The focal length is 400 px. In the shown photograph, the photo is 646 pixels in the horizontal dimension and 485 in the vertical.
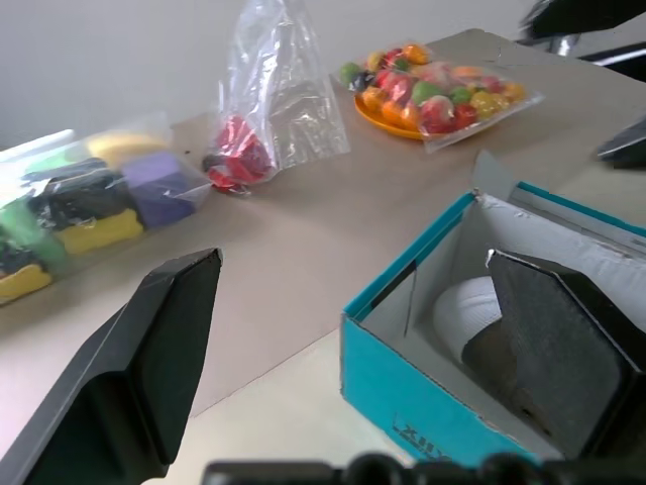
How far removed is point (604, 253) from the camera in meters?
0.204

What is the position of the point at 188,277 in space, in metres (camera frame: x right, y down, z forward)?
(-0.027, 0.007, 0.079)

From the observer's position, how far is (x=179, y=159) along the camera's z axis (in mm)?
368

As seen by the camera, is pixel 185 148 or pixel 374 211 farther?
pixel 185 148

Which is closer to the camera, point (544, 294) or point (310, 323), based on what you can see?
point (544, 294)

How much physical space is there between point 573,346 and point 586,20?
0.137 metres

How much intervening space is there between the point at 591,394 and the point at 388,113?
432 millimetres

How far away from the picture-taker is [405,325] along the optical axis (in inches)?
10.22

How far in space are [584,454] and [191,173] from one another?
13.97 inches

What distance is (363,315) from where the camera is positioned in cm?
20.0

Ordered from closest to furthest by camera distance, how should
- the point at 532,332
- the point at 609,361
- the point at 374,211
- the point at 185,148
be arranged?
the point at 609,361 → the point at 532,332 → the point at 374,211 → the point at 185,148

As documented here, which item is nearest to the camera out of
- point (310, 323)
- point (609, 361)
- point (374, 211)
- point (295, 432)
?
point (609, 361)

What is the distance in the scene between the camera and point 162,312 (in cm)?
6.8

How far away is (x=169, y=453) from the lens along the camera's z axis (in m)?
0.069

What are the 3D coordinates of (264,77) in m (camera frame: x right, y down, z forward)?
(-0.047, -0.140, 0.331)

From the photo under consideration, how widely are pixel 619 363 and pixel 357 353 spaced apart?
0.476 ft

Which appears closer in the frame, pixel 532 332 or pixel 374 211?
pixel 532 332

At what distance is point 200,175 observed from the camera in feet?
1.207

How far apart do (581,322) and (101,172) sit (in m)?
0.358

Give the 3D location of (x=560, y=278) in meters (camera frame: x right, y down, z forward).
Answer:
(0.045, 0.007, 0.074)

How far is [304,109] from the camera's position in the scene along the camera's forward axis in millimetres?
336

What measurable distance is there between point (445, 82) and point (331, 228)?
0.229 meters

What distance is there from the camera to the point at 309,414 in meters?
0.247
